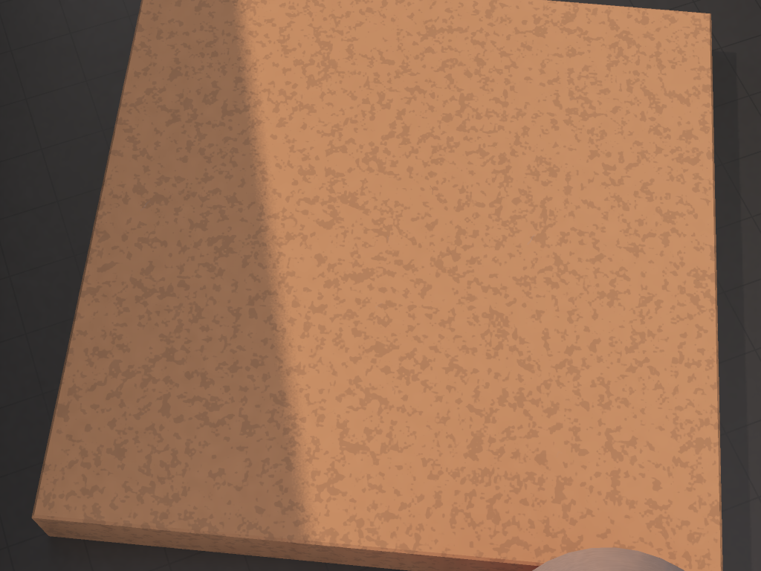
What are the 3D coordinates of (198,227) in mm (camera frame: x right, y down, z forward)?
(-57, -18, 397)

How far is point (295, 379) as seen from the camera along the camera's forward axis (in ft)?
1.234

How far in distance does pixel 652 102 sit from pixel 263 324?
14.9cm

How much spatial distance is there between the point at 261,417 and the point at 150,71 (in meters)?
0.128

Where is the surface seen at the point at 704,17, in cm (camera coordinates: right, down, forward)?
(11.1, -9.2, 43.3)

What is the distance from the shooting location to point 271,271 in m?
0.391

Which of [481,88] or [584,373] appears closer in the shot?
[584,373]

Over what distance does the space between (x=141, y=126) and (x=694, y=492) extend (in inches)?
8.16

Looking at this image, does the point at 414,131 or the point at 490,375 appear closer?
the point at 490,375

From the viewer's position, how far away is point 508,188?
40.4 cm

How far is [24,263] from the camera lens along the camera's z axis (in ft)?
1.368

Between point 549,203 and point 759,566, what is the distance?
0.127m

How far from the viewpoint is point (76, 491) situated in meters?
0.361

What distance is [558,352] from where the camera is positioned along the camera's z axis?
14.99 inches

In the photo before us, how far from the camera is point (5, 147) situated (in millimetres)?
435

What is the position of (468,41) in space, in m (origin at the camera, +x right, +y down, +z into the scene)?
(0.030, -0.083, 0.428)

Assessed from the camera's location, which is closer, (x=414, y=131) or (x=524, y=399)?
(x=524, y=399)

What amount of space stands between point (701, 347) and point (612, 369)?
0.028 m

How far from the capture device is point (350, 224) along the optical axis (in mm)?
398

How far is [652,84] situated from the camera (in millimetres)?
421
